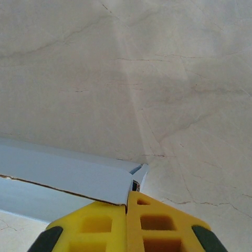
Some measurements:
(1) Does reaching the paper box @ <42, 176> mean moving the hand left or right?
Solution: Left.
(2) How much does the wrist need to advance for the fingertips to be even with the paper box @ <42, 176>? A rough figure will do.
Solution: 0.01 m.
